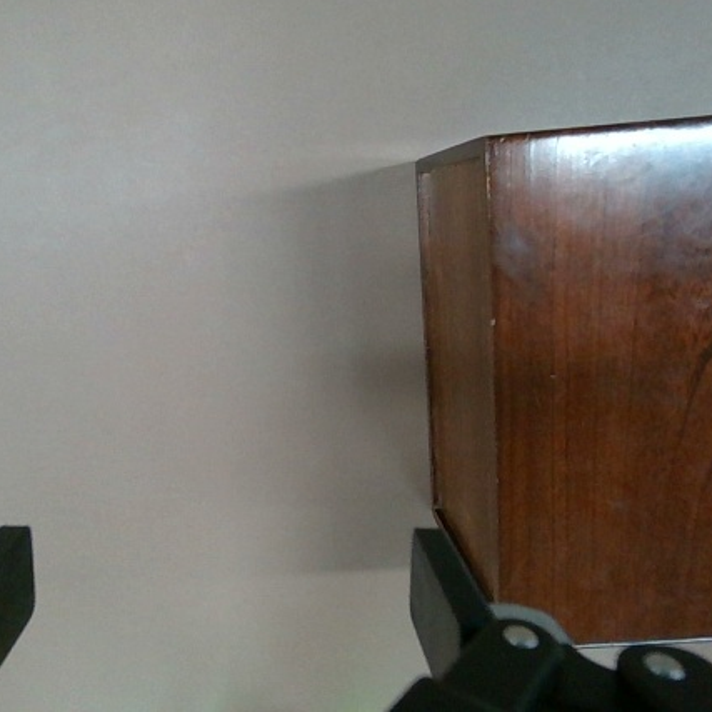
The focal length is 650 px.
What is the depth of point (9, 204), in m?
0.613
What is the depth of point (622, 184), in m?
0.386
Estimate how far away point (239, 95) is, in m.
0.589
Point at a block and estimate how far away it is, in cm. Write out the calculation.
Position in the image: (607, 265)
Edges: (602, 127), (625, 638)
Span in the image = sqrt((625 - 602)**2 + (638 - 127)**2) = 512 px
Actual span ~ 33.7 cm
Distance = focal length * actual span / span in the image = 650 * 33.7 / 512 = 42.8 cm
